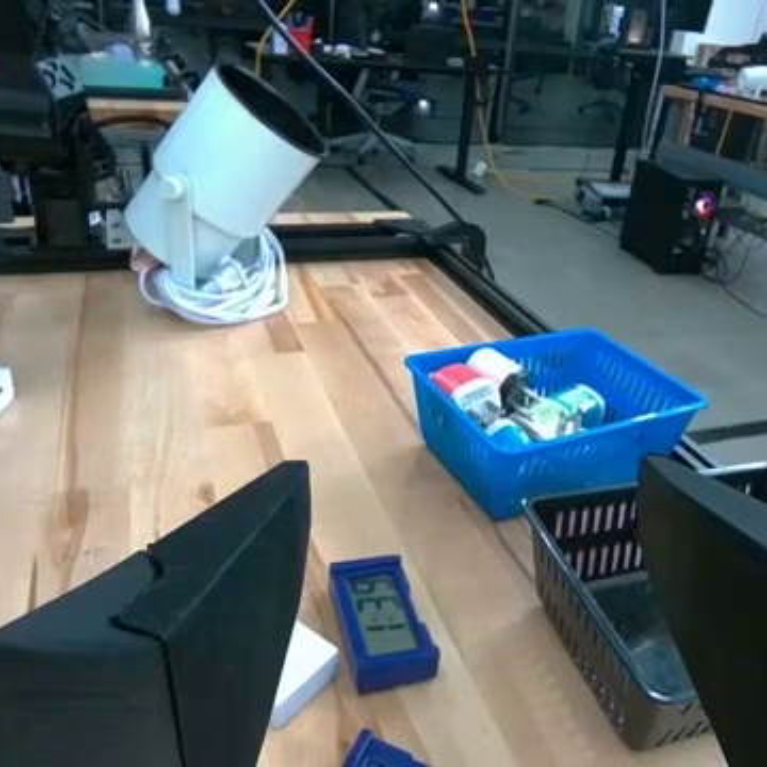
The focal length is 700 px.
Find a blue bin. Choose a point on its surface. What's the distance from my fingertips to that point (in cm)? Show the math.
Where the fingertips would meet: at (491, 501), depth ≈ 10.9 cm
Blue bin: at (580, 461), depth ≈ 38.0 cm
Ahead = object depth - fingertip depth = 38.0 - 10.9 = 27.1 cm
Right of the fingertips ≈ 7.5 cm
Down from the fingertips ≈ 2.4 cm
Distance = sqrt(ahead^2 + right^2 + down^2) = sqrt(27.1^2 + 7.5^2 + 2.4^2) = 28.2 cm
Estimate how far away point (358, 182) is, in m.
4.332
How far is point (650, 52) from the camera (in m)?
3.719
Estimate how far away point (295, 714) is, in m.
0.272
